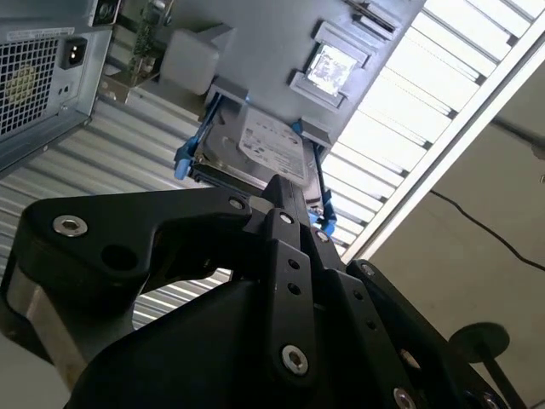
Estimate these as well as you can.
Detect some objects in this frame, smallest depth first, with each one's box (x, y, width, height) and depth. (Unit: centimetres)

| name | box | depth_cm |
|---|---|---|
| blue drive bracket | [175, 93, 49, 87] | 20.5 |
| blue drive bracket | [291, 121, 46, 115] | 23.4 |
| silver hard drive | [190, 101, 132, 107] | 25.8 |
| gray power supply | [0, 0, 119, 176] | 26.1 |
| black round stand | [449, 323, 78, 86] | 180.4 |

